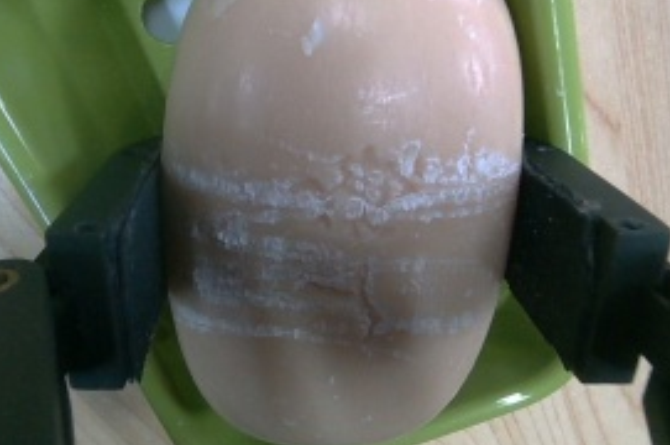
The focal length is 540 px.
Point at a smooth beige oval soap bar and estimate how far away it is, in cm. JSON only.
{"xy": [342, 147], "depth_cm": 7.2}
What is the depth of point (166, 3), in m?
0.108
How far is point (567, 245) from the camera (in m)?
0.076
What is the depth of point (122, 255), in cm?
6.9
